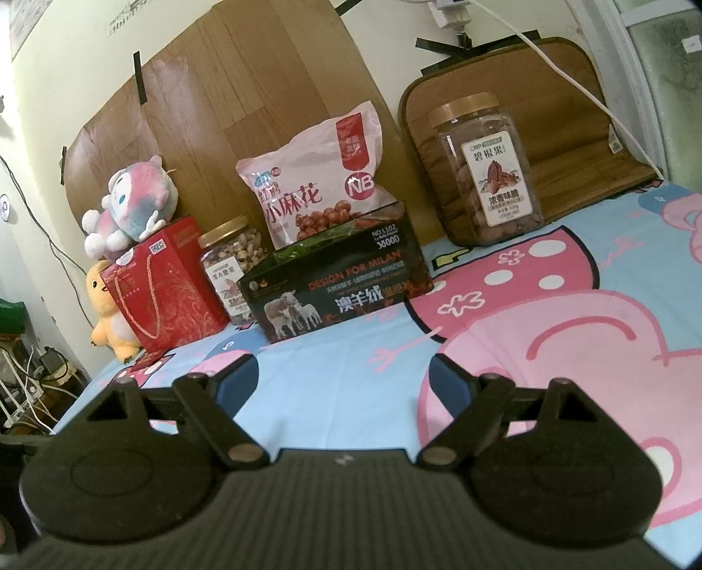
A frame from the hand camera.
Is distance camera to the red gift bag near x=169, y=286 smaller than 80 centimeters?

Yes.

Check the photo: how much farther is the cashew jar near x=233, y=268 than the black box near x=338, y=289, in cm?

12.5 centimeters.

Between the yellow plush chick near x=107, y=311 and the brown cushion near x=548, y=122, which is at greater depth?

The yellow plush chick.

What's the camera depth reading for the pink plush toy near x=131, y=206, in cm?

45.0 centimeters.

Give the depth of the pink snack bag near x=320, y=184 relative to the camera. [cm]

44.5 centimeters.

